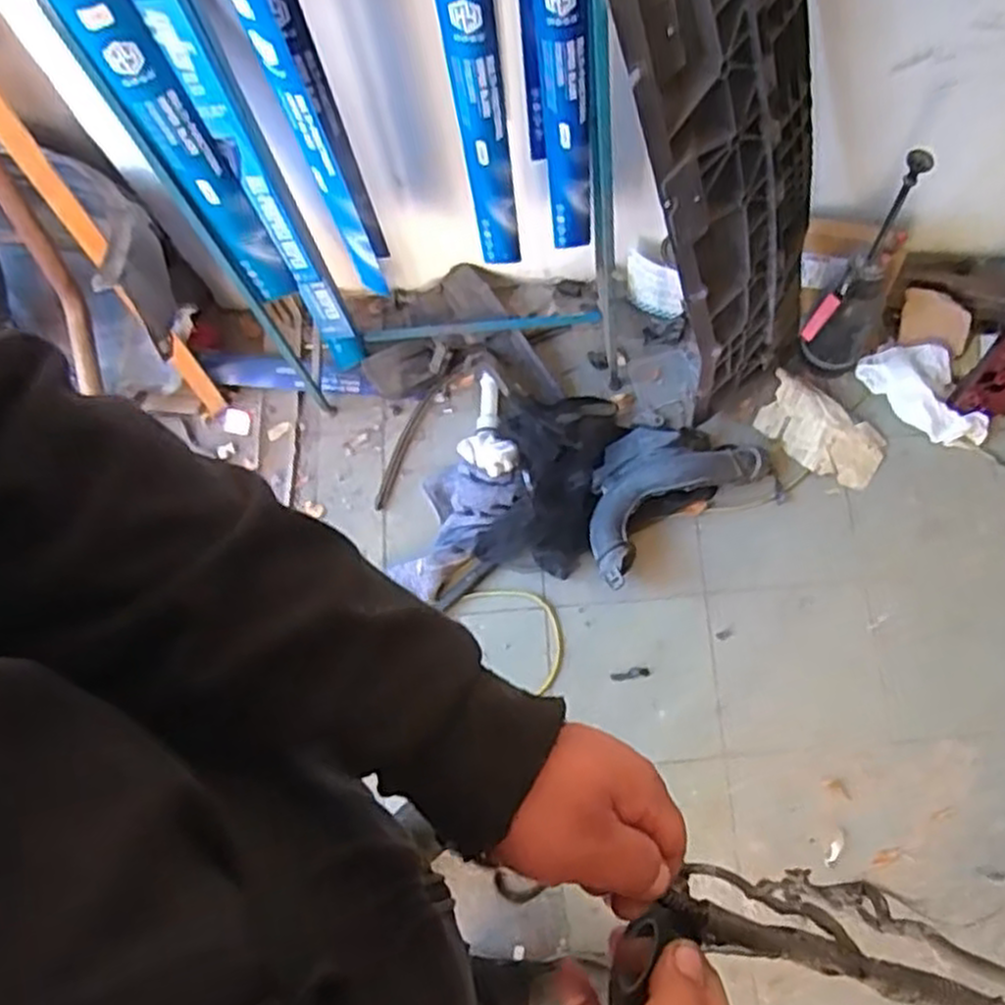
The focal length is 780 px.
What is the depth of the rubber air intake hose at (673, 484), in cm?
149.1
